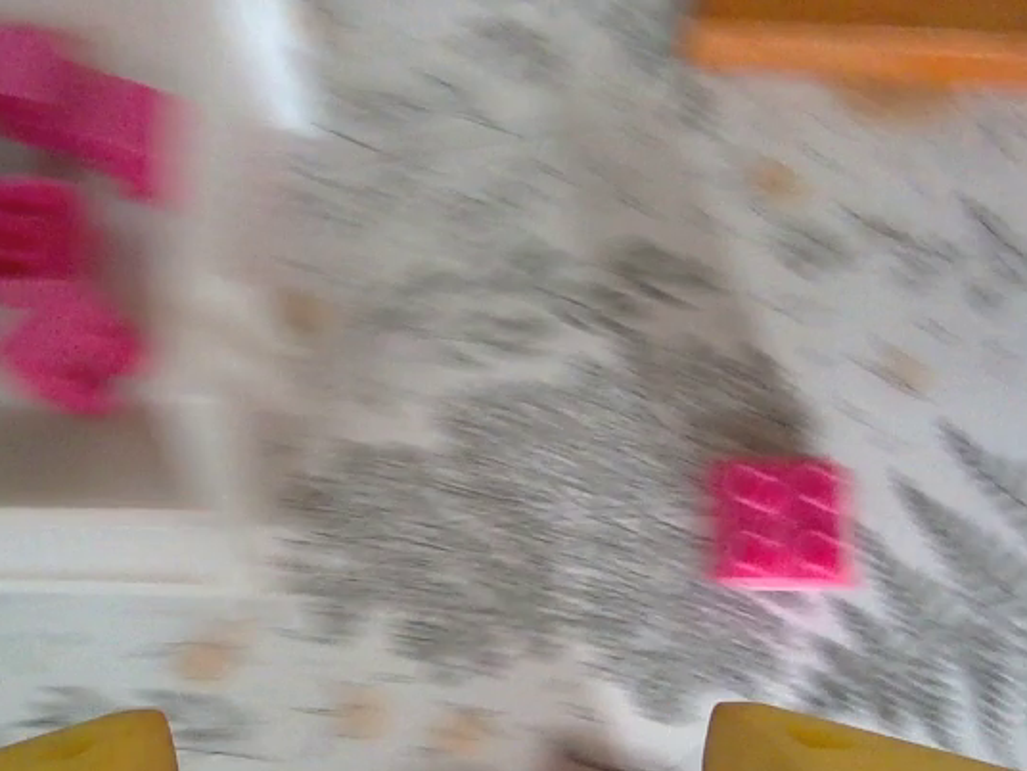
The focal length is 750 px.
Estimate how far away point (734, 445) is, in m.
0.210
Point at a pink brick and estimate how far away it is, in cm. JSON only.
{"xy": [784, 520], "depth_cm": 18.5}
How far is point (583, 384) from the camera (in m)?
0.217
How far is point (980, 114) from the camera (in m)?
0.218
